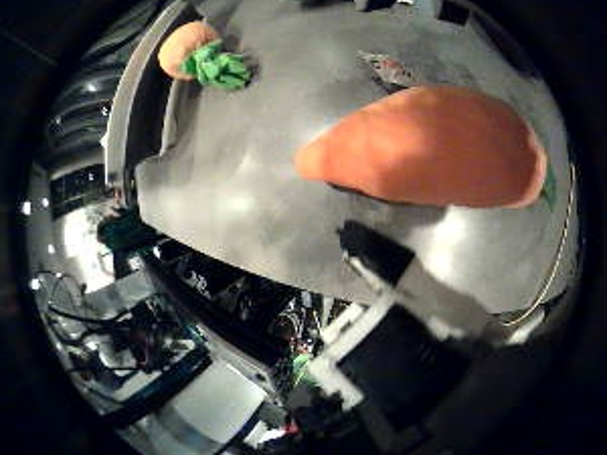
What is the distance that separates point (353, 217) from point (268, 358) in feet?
0.60

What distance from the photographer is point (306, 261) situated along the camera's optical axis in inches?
5.47

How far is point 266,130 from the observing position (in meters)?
0.12

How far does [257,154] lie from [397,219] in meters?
0.13

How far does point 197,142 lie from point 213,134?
0.04 m

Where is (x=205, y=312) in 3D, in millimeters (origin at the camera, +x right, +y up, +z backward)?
(-162, -141, -205)

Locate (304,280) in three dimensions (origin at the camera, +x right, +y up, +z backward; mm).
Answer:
(1, -52, -146)

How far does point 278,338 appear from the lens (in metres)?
0.18

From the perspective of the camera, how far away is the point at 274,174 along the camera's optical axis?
0.13 meters

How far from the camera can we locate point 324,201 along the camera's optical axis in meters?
0.12

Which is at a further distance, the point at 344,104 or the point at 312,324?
the point at 312,324

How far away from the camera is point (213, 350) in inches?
6.92

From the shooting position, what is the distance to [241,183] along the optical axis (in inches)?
5.76

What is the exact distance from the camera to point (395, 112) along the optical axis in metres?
0.04

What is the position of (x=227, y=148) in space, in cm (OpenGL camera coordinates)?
(-8.2, 8.5, -14.3)

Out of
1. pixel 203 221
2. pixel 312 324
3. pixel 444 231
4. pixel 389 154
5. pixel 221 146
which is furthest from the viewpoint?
pixel 312 324

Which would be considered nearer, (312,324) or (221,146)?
(221,146)

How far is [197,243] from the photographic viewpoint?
0.713 feet

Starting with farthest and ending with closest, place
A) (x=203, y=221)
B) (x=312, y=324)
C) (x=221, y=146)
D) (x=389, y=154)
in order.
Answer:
(x=312, y=324)
(x=203, y=221)
(x=221, y=146)
(x=389, y=154)

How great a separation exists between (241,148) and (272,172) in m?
0.05

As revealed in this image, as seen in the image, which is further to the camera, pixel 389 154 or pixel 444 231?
pixel 444 231

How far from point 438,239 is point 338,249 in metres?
0.08

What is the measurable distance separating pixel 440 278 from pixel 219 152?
249 mm
